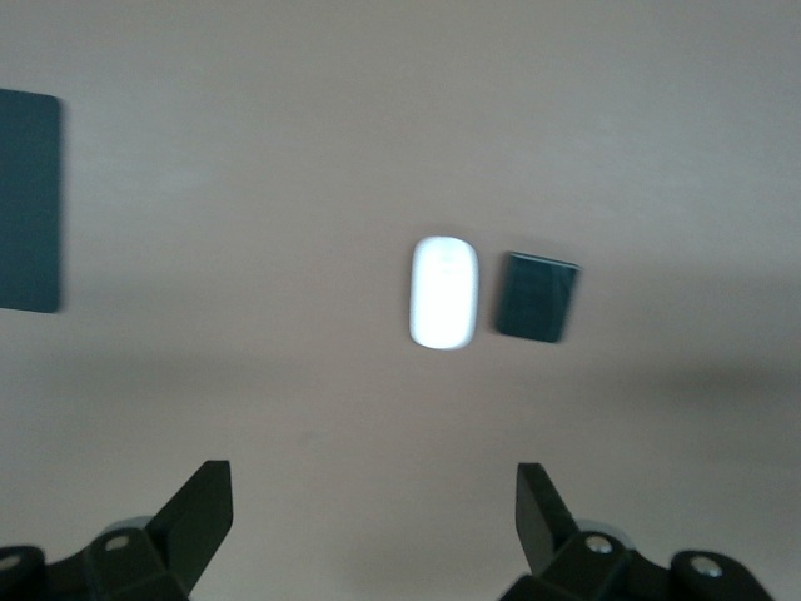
fingertips to the white mouse (meters): right: 0.050, up: 0.076 and forward: 0.314
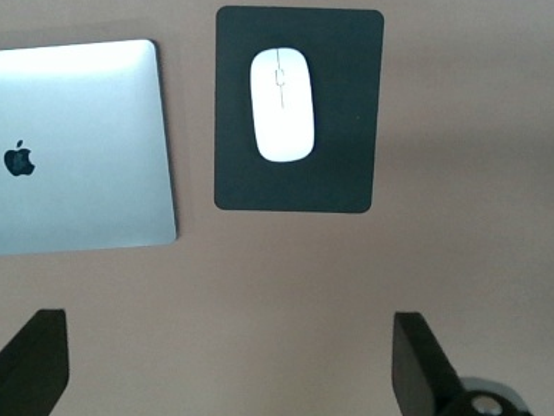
fingertips to the white mouse (meters): right: 0.025, up: 0.080 and forward: 0.373
